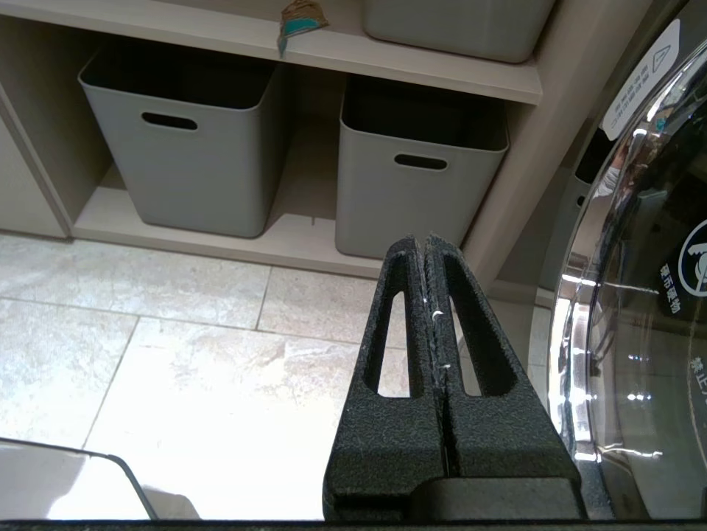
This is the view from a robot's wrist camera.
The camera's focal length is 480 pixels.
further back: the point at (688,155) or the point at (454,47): point at (454,47)
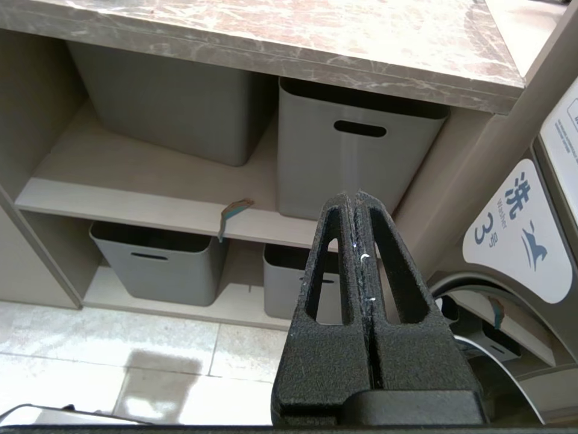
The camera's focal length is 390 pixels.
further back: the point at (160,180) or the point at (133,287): point at (133,287)
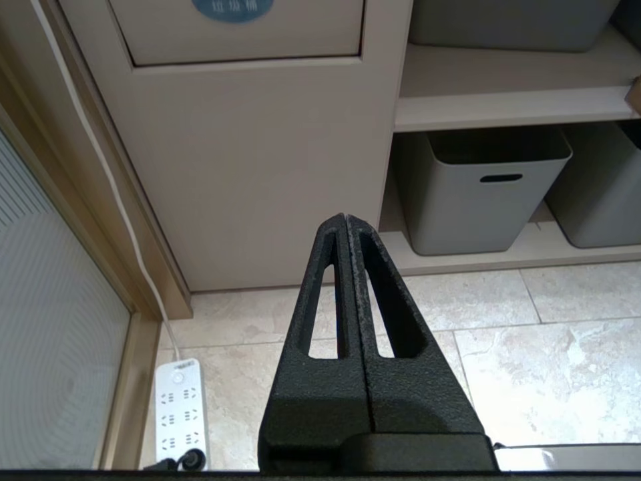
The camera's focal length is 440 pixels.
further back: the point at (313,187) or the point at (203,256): point at (203,256)
